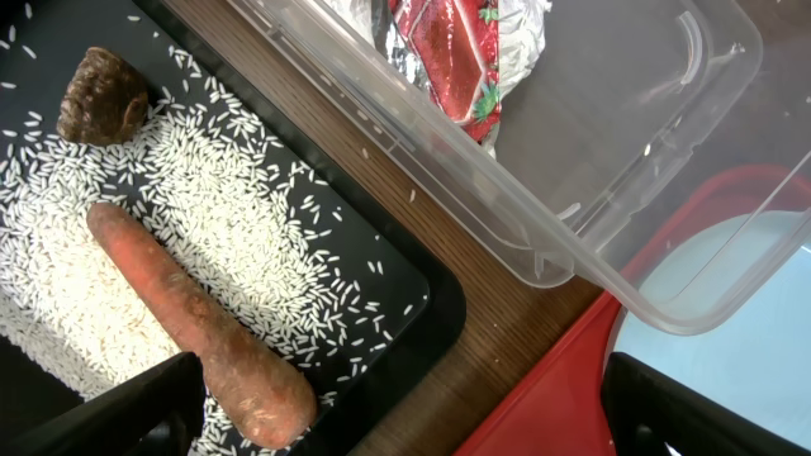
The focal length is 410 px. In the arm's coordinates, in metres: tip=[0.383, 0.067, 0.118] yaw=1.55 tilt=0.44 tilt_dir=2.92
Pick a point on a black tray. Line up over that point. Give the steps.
Black tray: pixel (418, 304)
Going straight down, the gripper lands at: (382, 286)
Offset right in the image ≈ 0.020 m
Offset up in the image ≈ -0.011 m
Image right, in the arm's axes = (cos(yaw), sin(yaw)) = (cos(1.55), sin(1.55)) = (0.021, 1.000)
Image up, in the arm's axes = (-sin(yaw), cos(yaw)) = (-1.000, 0.021)
Move = offset right · image right + offset up · image up = 0.020 · (0.021, 1.000) + (-0.011) · (-1.000, 0.021) = (0.011, 0.020) m
Goal = tip + move = (0.383, 0.067) + (0.011, 0.020) = (0.394, 0.087) m
Distance to move = √(0.011² + 0.020²) = 0.023 m
Lined up already (within 0.02 m)? 0.023 ≥ 0.02, so no
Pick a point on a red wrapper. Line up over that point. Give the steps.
Red wrapper: pixel (444, 52)
Going straight down, the gripper lands at: (382, 286)
Offset right in the image ≈ 0.026 m
Offset up in the image ≈ 0.112 m
Image right, in the arm's axes = (cos(yaw), sin(yaw)) = (cos(1.55), sin(1.55)) = (0.021, 1.000)
Image up, in the arm's axes = (-sin(yaw), cos(yaw)) = (-1.000, 0.021)
Move = offset right · image right + offset up · image up = 0.026 · (0.021, 1.000) + 0.112 · (-1.000, 0.021) = (-0.111, 0.028) m
Goal = tip + move = (0.383, 0.067) + (-0.111, 0.028) = (0.272, 0.095) m
Distance to move = √((-0.111)² + 0.028²) = 0.114 m
Lined up already (within 0.02 m)? 0.114 ≥ 0.02, so no
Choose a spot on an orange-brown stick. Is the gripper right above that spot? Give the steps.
Orange-brown stick: pixel (191, 322)
Going straight down, the gripper lands at: (382, 286)
Offset right in the image ≈ -0.090 m
Offset up in the image ≈ -0.013 m
Image right, in the arm's axes = (cos(yaw), sin(yaw)) = (cos(1.55), sin(1.55)) = (0.021, 1.000)
Image up, in the arm's axes = (-sin(yaw), cos(yaw)) = (-1.000, 0.021)
Move = offset right · image right + offset up · image up = -0.090 · (0.021, 1.000) + (-0.013) · (-1.000, 0.021) = (0.011, -0.090) m
Goal = tip + move = (0.383, 0.067) + (0.011, -0.090) = (0.394, -0.023) m
Distance to move = √(0.011² + (-0.090)²) = 0.091 m
Lined up (within 0.02 m)? 0.091 ≥ 0.02, so no
